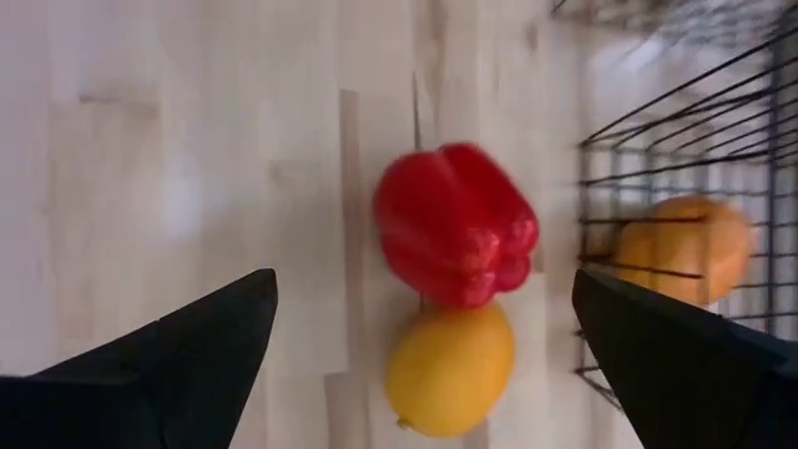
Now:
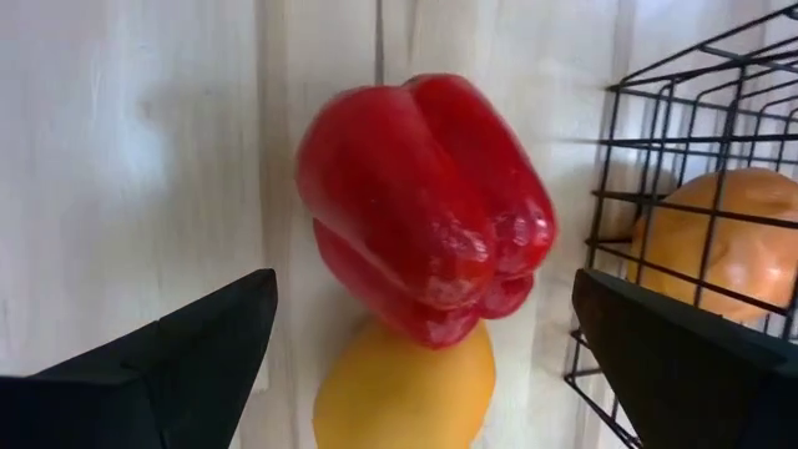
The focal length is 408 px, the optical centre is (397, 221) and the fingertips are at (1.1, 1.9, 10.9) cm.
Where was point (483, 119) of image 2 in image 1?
[488, 166]
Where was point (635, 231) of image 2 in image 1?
[613, 246]
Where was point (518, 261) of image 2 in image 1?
[518, 246]
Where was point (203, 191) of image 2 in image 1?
[307, 227]
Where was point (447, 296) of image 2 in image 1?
[475, 265]
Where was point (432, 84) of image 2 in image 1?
[454, 147]
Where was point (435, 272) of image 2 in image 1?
[467, 252]
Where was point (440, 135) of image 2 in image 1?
[462, 177]
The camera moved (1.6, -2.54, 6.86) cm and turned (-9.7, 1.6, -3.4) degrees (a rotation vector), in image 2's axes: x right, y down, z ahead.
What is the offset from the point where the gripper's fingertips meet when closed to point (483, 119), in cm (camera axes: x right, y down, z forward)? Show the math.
In image 1: (488, 166)
Lens distortion: small, but the shift is too small to rely on once the turn is undone
Depth ≈ 10.7 cm
Right of the camera = (x - centre x) × depth / focal length = (483 - 397) × 10.7 / 408 = 2.3 cm
Down from the camera = (y - centre y) × depth / focal length = (119 - 221) × 10.7 / 408 = -2.7 cm
Offset = (right, down, depth) - fingertips = (2.3, -2.7, 10.7) - (1.1, 1.9, 10.9) = (1.2, -4.6, -0.2) cm
Would closing now pinch that exact spot? no
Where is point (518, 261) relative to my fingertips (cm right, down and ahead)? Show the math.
In image 1: (518, 246)
Lens distortion: small
With the camera's turn undone = (518, 246) rotated by (9.7, -1.6, 3.4) degrees = (506, 184)
Shift in y = 184 - 261 = -77 px
Pixels from centre = 184 - 221 = -37 px
Depth = (focal length × move down - pixels from centre × move ahead) / shift = (408 × (-2.54) - (-37) × 6.86) / (-77) = (-1036.32 - (-253.82)) / (-77) = -782.5 / (-77) = 10.2 cm
Right of the camera = (x - centre x) × depth / focal length = (518 - 397) × 10.2 / 408 = 3.0 cm
Down from the camera = (y - centre y) × depth / focal length = (261 - 221) × 10.2 / 408 = 1.0 cm
Offset = (right, down, depth) - fingertips = (3.0, 1.0, 10.2) - (1.1, 1.9, 10.9) = (1.9, -0.9, -0.7) cm
Would closing now pinch that exact spot? maybe
